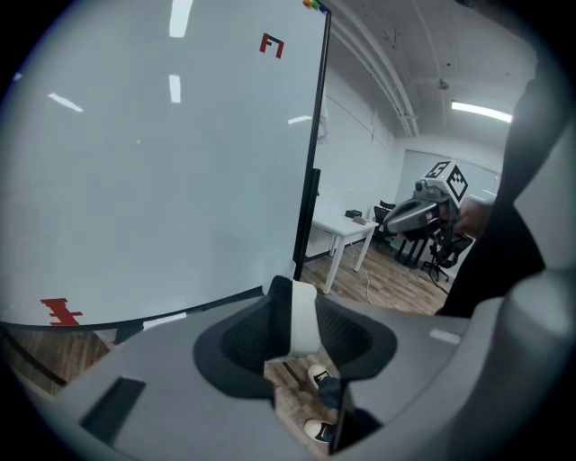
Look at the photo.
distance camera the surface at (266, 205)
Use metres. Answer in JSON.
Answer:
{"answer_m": 0.279}
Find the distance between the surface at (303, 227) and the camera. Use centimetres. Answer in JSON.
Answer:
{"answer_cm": 36.6}
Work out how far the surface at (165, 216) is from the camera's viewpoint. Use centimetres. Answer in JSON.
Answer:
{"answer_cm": 17.0}
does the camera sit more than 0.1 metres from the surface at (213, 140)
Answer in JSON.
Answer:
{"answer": true}
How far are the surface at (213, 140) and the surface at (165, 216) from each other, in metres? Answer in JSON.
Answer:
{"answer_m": 0.142}
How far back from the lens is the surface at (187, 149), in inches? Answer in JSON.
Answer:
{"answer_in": 6.2}
